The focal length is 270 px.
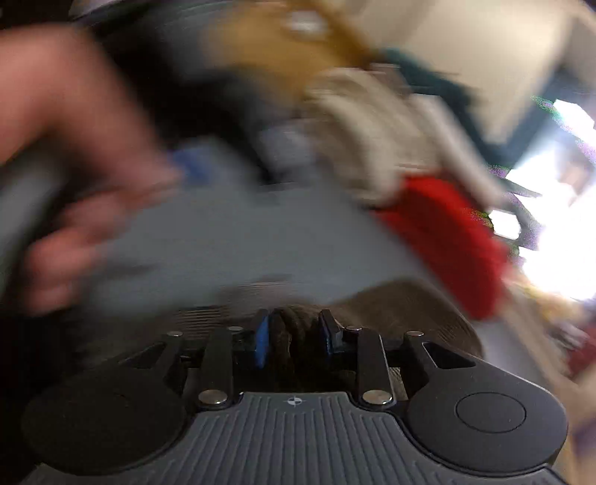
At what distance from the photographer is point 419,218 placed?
0.930 meters

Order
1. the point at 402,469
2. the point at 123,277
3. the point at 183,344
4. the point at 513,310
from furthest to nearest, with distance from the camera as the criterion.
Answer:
1. the point at 513,310
2. the point at 123,277
3. the point at 183,344
4. the point at 402,469

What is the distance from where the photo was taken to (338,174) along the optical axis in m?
1.087

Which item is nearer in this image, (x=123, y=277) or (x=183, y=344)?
(x=183, y=344)

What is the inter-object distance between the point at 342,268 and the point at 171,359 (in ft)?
1.744

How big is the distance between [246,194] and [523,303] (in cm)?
149.3

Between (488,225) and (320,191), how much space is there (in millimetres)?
667

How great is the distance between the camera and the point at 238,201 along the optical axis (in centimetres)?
55.3

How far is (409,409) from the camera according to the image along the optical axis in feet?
0.169

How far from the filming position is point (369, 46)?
107.6 cm

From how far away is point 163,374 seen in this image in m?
0.063

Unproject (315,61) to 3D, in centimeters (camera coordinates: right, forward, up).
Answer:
(9.0, 102.2, 83.5)

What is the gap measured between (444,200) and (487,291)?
0.350 meters

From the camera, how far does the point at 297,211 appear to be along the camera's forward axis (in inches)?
25.96

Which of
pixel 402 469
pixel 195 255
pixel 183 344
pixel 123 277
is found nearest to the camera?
pixel 402 469

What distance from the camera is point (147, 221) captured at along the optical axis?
379 mm

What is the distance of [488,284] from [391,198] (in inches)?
18.89

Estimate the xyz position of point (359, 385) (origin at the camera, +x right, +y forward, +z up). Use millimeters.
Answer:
(16, 62, -33)

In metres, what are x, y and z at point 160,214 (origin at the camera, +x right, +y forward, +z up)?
(-0.214, 0.406, 0.059)

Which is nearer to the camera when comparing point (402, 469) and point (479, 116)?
point (402, 469)

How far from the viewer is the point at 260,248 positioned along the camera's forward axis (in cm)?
47.6

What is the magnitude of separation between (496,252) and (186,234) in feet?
3.192

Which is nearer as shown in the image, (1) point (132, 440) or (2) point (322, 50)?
(1) point (132, 440)
